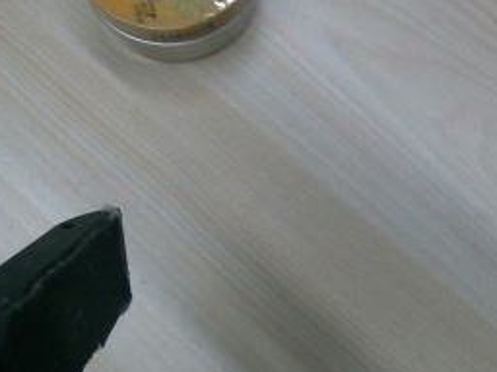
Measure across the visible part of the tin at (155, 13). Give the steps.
True span ≈ 5.8 cm
Edge pixels: (98, 13), (251, 13)
Apparent span = 251 − 98 = 153 px
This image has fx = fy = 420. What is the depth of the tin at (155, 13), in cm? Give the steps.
Depth = focal length × true span / apparent span = 420 × 5.8 / 153 = 15.9 cm
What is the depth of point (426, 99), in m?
0.180
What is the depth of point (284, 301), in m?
0.161
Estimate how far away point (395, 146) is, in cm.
17.6
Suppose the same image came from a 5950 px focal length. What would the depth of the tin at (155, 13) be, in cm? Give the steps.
Depth = focal length × true span / apparent span = 5950 × 5.8 / 153 = 225.6 cm
